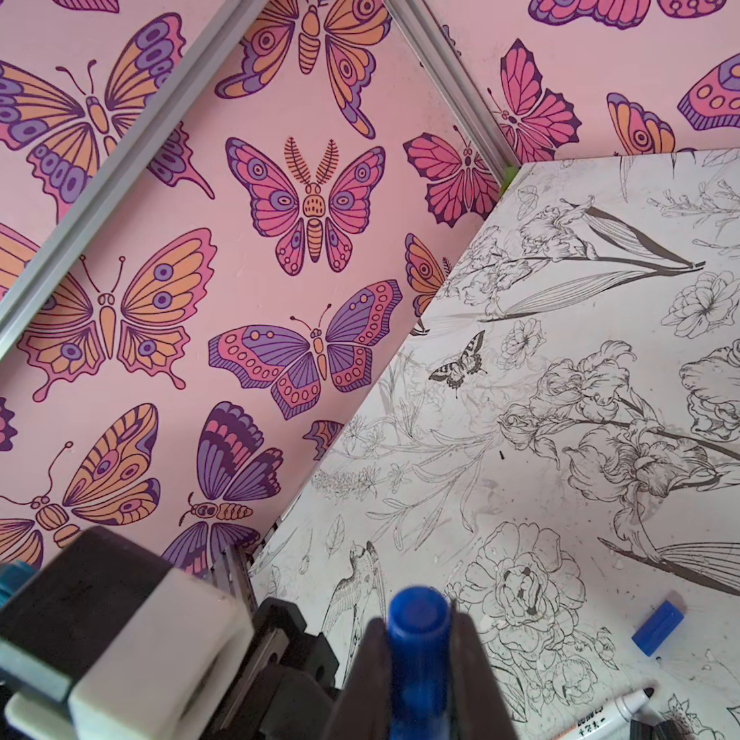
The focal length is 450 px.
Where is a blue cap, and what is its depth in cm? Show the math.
Location: (664, 619)
Edges: (640, 648), (676, 608)
Size in the image = √((676 - 640)² + (648 - 608)²) = 54 px
Physical size ≈ 3.4 cm
Distance from the camera = focal length × physical size / size in the image = 450 × 3.4 / 54 = 28.3 cm
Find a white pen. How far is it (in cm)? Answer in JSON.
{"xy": [615, 713], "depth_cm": 28.3}
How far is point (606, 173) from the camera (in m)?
0.547
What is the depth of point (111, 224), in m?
0.515
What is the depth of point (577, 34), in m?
0.483
